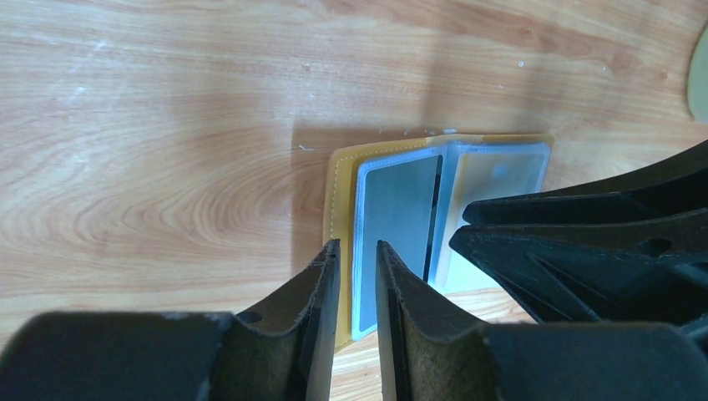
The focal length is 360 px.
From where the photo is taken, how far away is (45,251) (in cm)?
14.0

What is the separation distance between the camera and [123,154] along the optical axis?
137 mm

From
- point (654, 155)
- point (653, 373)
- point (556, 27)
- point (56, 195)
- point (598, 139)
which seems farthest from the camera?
point (654, 155)

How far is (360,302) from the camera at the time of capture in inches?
6.94

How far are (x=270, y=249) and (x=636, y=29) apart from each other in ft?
0.83

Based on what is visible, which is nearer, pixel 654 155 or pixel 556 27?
pixel 556 27

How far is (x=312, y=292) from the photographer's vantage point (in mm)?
89

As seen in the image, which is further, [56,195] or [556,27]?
[556,27]

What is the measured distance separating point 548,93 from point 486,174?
0.219 ft

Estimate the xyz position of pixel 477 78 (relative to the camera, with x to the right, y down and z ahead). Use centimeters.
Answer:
(6.1, -6.5, 18.7)

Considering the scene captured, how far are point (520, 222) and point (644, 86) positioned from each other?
0.16 meters

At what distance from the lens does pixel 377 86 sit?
0.17 m

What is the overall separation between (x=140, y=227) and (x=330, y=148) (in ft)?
0.29

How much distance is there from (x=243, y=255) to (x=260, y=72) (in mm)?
85

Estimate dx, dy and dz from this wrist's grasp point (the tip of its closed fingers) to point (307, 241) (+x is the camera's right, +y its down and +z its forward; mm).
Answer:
(-26, 1, 36)

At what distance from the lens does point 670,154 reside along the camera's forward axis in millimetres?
287

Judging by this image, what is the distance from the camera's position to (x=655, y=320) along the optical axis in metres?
0.13

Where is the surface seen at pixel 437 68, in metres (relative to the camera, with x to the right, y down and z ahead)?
(0.037, -0.066, 0.176)

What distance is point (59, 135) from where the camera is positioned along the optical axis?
0.417ft

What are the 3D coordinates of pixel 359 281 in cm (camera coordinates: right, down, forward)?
(-0.1, 3.7, 17.3)

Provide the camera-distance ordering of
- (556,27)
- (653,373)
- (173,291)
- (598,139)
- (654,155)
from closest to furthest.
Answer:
(653,373) < (173,291) < (556,27) < (598,139) < (654,155)

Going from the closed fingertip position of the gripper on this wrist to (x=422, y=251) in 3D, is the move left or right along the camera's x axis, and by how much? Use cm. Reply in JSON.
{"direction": "right", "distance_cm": 3.5}

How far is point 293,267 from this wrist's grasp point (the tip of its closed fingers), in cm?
5.3

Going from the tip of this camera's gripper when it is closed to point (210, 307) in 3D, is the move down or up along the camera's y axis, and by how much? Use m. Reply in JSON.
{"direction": "down", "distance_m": 0.034}

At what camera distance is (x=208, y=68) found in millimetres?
137

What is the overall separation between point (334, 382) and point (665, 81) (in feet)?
1.00

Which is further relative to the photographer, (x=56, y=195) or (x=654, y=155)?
(x=654, y=155)
